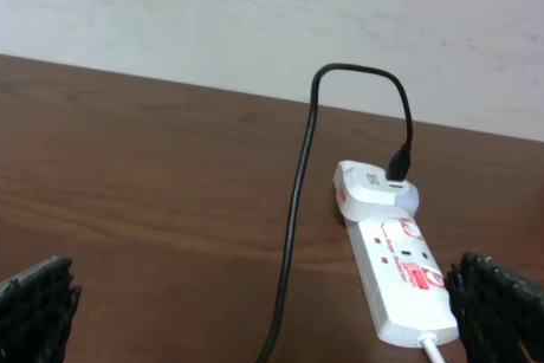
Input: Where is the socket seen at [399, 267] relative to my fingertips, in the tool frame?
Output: 11.2 cm right, 13.3 cm down and 16.2 cm forward.
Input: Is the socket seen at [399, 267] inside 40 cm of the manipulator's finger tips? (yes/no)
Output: Yes.
